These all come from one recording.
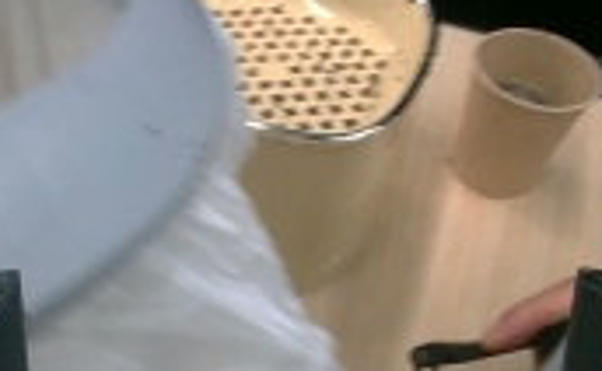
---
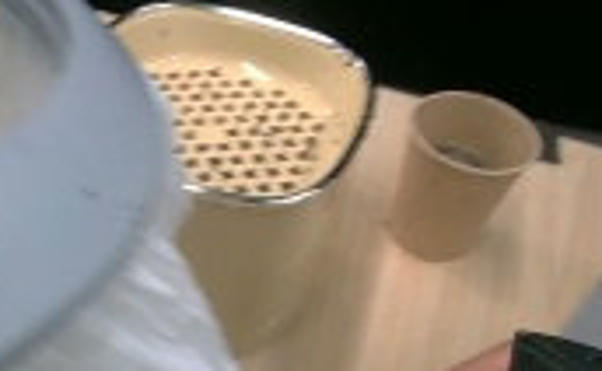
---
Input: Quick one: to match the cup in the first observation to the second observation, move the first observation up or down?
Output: down
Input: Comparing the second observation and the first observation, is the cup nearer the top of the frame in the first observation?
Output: yes
